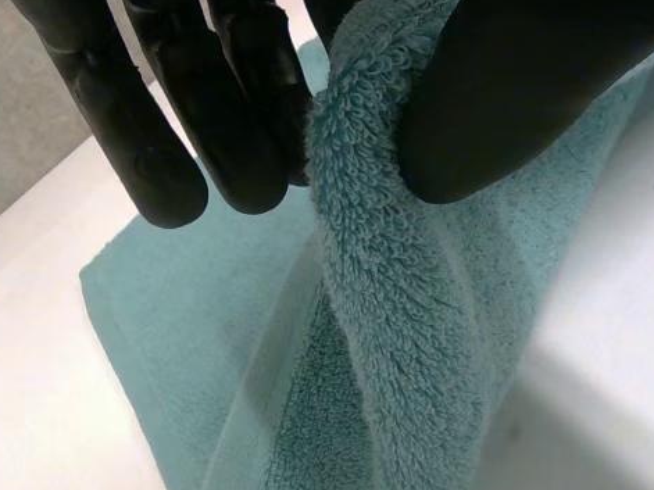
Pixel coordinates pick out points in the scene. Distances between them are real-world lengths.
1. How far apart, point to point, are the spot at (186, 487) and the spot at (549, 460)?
Looks like 0.139 meters.
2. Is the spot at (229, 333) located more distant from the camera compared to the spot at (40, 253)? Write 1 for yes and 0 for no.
0
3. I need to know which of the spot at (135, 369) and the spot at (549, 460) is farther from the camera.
The spot at (135, 369).
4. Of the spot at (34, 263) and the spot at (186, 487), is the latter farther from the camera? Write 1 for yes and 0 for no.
0
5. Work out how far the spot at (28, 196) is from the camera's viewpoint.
Roughly 0.609 meters.
